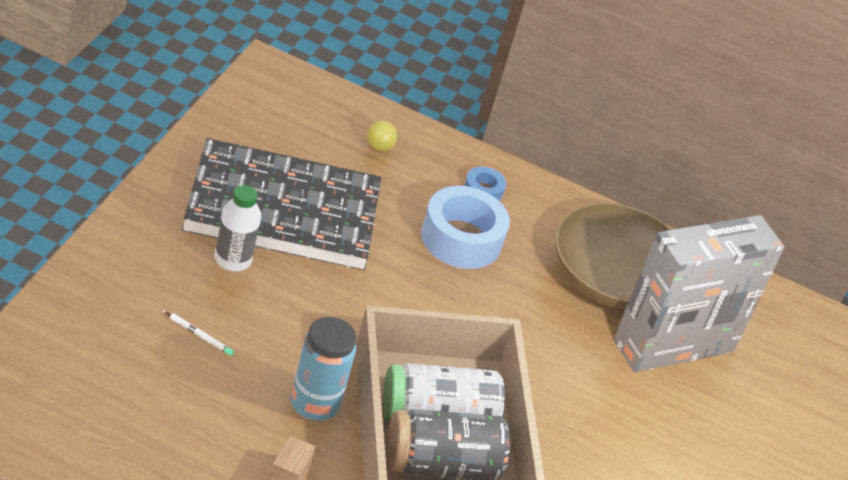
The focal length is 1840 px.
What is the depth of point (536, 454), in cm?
219.5
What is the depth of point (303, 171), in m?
2.55
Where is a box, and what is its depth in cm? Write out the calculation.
Position in the image: (697, 292)
Edges: (660, 366), (730, 220)
Apparent span = √((730 - 660)² + (366 - 220)²) = 162 px
True span ≈ 22.2 cm
Distance from the camera = focal length · true span / apparent span = 1840 · 22.2 / 162 = 252.1 cm
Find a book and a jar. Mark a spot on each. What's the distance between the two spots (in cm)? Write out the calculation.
Book: pixel (288, 202), depth ≈ 249.7 cm
Jar: pixel (442, 390), depth ≈ 223.9 cm
Gap across the image ≈ 31.2 cm
Depth gap = 249.7 - 223.9 = 25.8 cm
Total distance = √(gap across the image² + depth gap²) = √(31.2² + 25.8²) = 40.5 cm
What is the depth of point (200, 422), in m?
2.22
